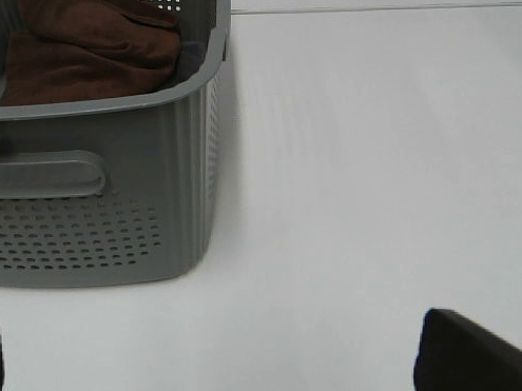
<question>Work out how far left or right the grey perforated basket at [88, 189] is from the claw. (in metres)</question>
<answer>0.066m left.</answer>
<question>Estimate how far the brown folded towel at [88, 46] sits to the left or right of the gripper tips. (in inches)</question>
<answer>4.3in left.</answer>
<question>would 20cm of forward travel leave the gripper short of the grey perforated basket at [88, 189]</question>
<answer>No.</answer>
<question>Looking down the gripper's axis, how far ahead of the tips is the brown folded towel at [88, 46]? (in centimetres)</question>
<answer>About 41.1cm.</answer>
